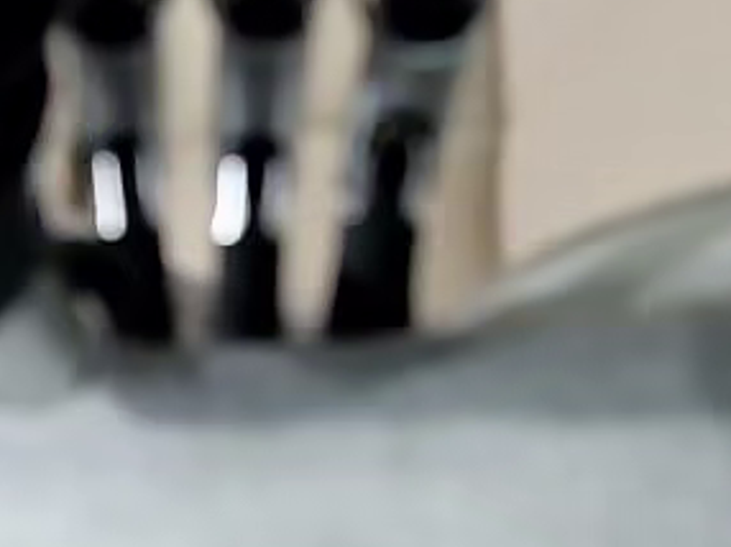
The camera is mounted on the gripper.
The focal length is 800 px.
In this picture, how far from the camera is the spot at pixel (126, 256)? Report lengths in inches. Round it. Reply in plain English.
The estimated depth of the spot at pixel (126, 256) from the camera is 5 in.
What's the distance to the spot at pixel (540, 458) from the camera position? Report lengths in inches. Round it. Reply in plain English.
Looking through the camera, the spot at pixel (540, 458) is about 4 in away.
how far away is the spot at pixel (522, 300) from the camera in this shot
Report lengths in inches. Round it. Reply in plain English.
The spot at pixel (522, 300) lies at roughly 5 in from the camera.
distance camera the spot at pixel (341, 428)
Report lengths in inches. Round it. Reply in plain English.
Along the camera's viewing axis, the spot at pixel (341, 428) is 4 in out.
